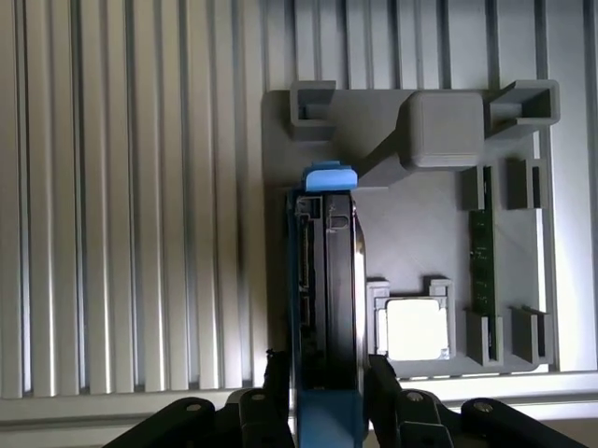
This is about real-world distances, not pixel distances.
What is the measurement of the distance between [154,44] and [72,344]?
0.231 meters

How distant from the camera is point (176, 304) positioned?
271 mm

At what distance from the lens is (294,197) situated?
0.130m

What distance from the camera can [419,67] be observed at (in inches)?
11.00

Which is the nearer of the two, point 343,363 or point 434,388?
point 343,363

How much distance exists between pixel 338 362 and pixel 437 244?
17.9 cm

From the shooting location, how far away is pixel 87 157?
0.269 metres

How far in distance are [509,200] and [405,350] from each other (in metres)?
0.136

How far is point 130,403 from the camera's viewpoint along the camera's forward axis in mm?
268

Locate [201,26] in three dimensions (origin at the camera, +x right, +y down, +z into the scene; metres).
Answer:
(-0.073, -0.151, 0.273)

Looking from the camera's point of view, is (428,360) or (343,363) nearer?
(343,363)

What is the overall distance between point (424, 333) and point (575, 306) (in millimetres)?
131

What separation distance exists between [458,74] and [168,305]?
281 mm

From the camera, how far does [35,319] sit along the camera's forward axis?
26.7 centimetres

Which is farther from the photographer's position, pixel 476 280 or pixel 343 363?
pixel 476 280

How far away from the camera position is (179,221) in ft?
0.889

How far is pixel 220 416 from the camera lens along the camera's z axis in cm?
9.5

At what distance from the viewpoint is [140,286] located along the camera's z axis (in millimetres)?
270

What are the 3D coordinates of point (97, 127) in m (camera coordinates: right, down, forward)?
(-0.148, -0.075, 0.269)

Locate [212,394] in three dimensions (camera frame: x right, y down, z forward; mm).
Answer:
(-64, 123, 271)

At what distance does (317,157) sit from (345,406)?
7.50 inches
